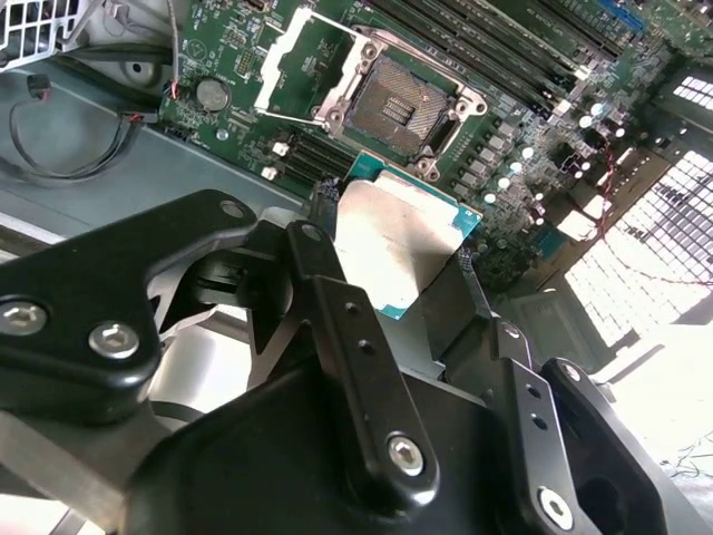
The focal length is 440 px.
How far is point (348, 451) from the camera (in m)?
0.06
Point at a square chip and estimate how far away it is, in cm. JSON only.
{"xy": [397, 110], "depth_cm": 29.5}
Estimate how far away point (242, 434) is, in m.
0.06
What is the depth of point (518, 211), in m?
0.34
